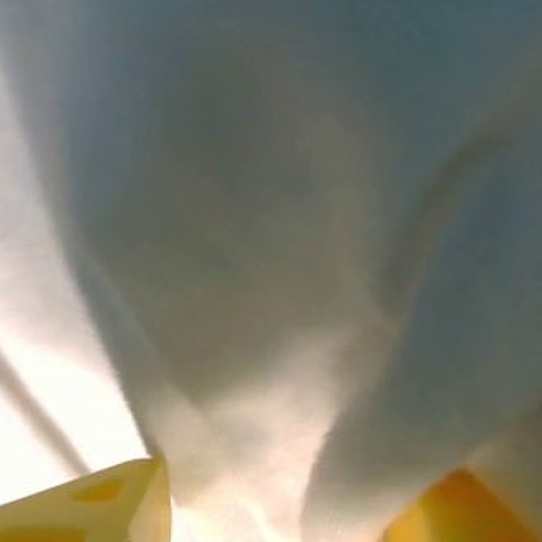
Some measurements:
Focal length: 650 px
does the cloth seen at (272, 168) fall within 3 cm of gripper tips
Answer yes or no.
no
